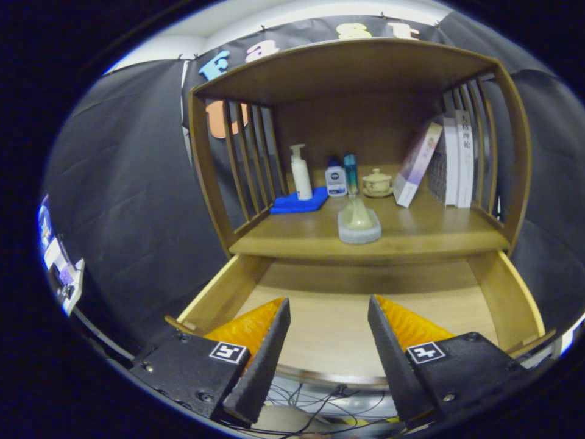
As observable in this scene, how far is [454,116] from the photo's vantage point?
24.6 cm

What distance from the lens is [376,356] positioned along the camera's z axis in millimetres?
192

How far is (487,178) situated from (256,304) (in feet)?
1.841

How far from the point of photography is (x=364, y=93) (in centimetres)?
42.2

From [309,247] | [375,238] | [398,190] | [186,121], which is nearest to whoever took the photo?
[375,238]

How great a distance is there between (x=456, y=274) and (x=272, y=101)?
2.253ft

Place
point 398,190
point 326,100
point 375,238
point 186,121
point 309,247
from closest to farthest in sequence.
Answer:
1. point 375,238
2. point 309,247
3. point 398,190
4. point 326,100
5. point 186,121

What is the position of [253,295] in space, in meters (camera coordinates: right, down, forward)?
(-0.091, 0.183, 0.385)

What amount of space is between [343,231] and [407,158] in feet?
1.091

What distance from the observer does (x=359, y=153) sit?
0.519m

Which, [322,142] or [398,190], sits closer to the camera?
[398,190]

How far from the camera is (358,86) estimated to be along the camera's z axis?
1.208 ft

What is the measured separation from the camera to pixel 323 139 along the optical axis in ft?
1.769

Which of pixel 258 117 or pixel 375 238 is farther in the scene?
pixel 258 117

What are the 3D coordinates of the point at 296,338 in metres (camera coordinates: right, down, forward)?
(-0.005, 0.221, 0.263)

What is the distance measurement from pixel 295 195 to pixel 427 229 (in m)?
0.394

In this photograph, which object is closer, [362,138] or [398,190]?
[398,190]

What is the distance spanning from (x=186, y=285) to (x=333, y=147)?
1.183 meters

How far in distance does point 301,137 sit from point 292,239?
0.385 meters

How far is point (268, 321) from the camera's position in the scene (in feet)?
0.354

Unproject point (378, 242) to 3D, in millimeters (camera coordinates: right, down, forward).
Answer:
(137, 43, 292)

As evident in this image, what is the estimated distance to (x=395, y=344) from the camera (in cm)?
6.6

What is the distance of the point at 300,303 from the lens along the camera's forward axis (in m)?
0.340
